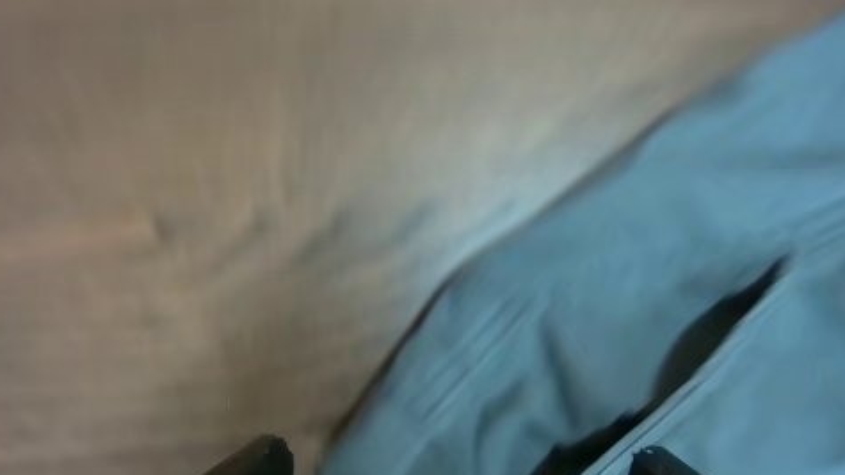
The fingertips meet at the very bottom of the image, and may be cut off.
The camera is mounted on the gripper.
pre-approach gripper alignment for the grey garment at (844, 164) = 160 mm to the right; 3 mm up
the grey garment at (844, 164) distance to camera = 242 mm
